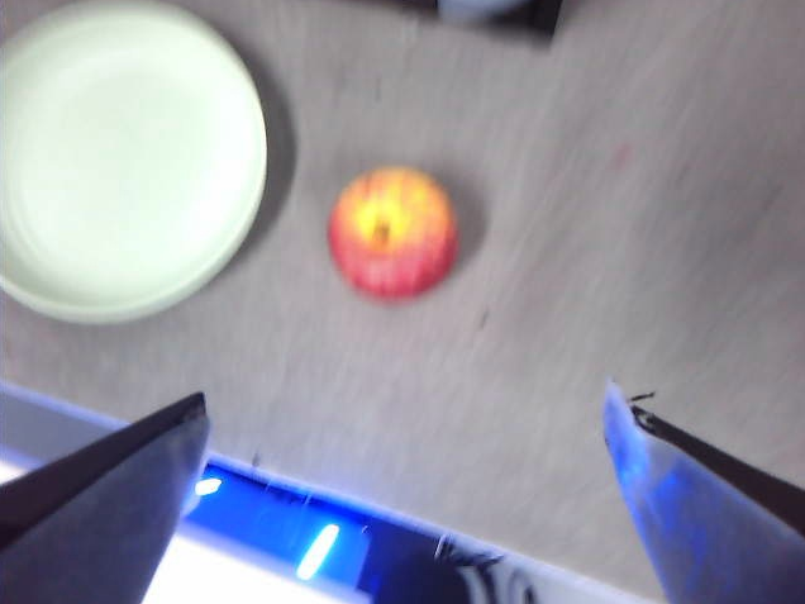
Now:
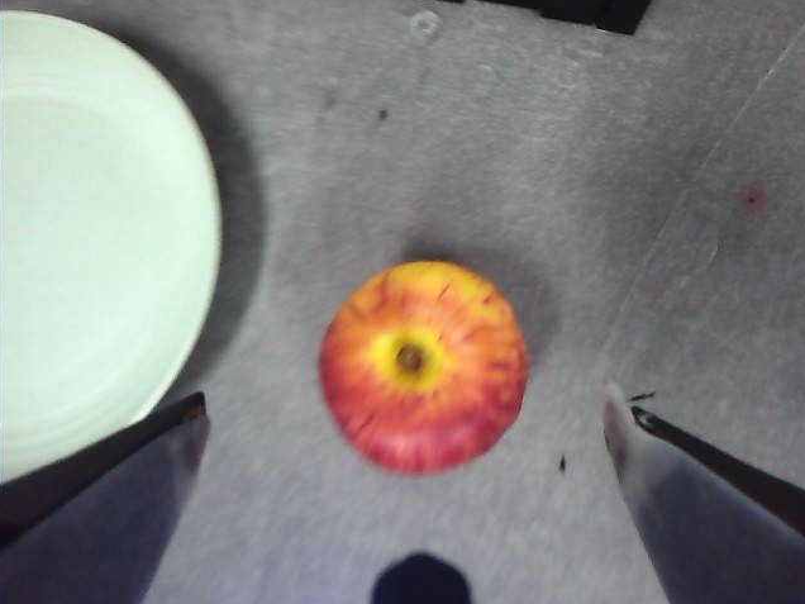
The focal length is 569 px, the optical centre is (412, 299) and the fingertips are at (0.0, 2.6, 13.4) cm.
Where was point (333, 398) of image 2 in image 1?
[334, 244]
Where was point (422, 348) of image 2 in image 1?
[389, 220]
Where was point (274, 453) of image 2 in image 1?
[295, 298]
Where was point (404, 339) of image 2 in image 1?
[379, 214]
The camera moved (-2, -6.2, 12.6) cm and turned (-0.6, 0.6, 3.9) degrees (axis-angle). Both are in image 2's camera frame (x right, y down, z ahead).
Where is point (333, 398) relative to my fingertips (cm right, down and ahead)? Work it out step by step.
Match in image 1: (334, 244)
Lens distortion: small
Without the rotation = (334, 244) rotated by (0.6, -0.6, -3.9) degrees = (324, 244)
Disparity in y = 244 - 398 = -154 px
Pixels from centre = 244 - 299 = -55 px
Depth = (focal length * move down - pixels from centre * move ahead) / disparity = (569 * (-6.2) - (-55) * 12.6) / (-154) = (-3527.8 - (-693)) / (-154) = -2834.8 / (-154) = 18.4 cm
Right of the camera = (x - centre x) * depth / focal length = (333 - 412) * 18.4 / 569 = -2.6 cm
Down from the camera = (y - centre y) * depth / focal length = (398 - 299) * 18.4 / 569 = 3.2 cm
From the fingertips = (right, down, depth) - fingertips = (-2.6, 3.2, 18.4) - (0.0, 2.6, 13.4) = (-2.6, 0.6, 5.0) cm
If I closed now, would that point be between the fingertips? no
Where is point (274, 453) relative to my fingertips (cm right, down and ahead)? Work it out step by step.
Match in image 1: (295, 298)
Lens distortion: small
Without the rotation = (295, 298) rotated by (0.6, -0.6, -3.9) degrees = (289, 300)
Disparity in y = 300 - 453 = -153 px
Pixels from centre = 300 - 299 = 1 px
Depth = (focal length * move down - pixels from centre * move ahead) / disparity = (569 * (-6.2) - 1 * 12.6) / (-153) = (-3527.8 - 12.6) / (-153) = -3540.4 / (-153) = 23.1 cm
Right of the camera = (x - centre x) * depth / focal length = (274 - 412) * 23.1 / 569 = -5.6 cm
Down from the camera = (y - centre y) * depth / focal length = (453 - 299) * 23.1 / 569 = 6.3 cm
From the fingertips = (right, down, depth) - fingertips = (-5.6, 6.3, 23.1) - (0.0, 2.6, 13.4) = (-5.6, 3.7, 9.7) cm
If I closed now, would that point be between the fingertips? no
